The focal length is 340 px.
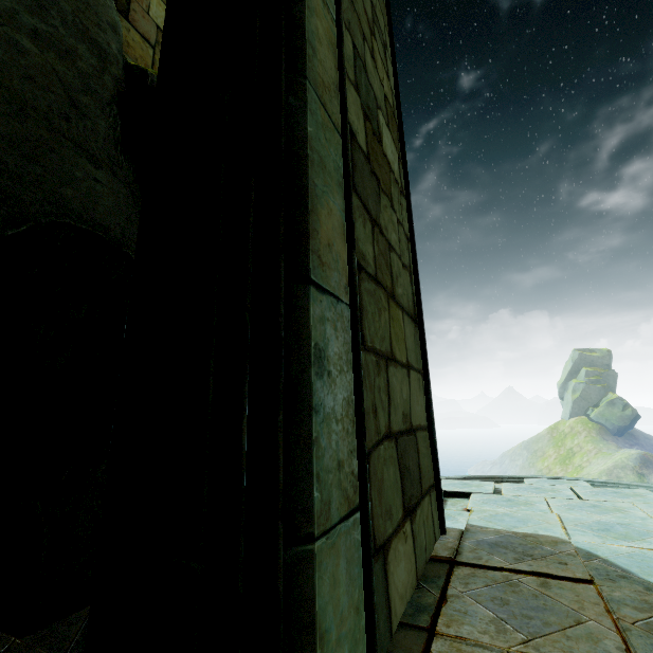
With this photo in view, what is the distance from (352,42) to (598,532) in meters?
4.77

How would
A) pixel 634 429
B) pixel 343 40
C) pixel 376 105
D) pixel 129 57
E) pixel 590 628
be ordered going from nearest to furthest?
pixel 590 628
pixel 343 40
pixel 376 105
pixel 129 57
pixel 634 429

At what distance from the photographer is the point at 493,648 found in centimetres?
166

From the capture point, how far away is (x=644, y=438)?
57792mm

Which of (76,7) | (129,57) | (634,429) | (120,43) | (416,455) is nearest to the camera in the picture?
(416,455)

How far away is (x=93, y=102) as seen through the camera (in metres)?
3.27

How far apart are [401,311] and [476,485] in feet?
13.6

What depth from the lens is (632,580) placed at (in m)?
2.26

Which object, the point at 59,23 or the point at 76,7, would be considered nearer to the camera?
the point at 59,23

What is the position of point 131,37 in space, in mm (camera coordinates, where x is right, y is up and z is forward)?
(-3495, 5198, 6122)

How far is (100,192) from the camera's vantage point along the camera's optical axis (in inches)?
113

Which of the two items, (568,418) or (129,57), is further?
(568,418)

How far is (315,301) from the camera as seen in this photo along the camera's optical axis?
4.21 ft

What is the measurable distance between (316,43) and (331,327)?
146 centimetres

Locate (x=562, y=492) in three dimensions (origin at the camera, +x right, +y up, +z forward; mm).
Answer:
(3347, -2352, 4762)

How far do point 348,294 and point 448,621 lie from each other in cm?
190

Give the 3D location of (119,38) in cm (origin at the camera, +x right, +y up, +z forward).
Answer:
(-240, 334, 395)

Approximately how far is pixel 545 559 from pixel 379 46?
16.5ft

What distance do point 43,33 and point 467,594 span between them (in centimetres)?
551

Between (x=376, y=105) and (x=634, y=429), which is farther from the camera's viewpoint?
(x=634, y=429)

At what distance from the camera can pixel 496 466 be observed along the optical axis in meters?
70.4

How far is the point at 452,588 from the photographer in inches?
87.7

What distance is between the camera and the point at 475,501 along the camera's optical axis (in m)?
4.48
